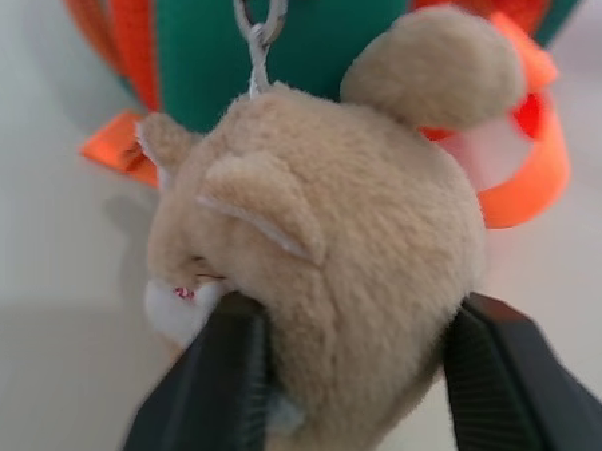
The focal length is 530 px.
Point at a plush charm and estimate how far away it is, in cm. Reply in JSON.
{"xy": [315, 206], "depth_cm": 8.3}
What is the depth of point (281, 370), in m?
0.085
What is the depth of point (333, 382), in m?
0.084
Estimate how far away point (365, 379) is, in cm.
8.5
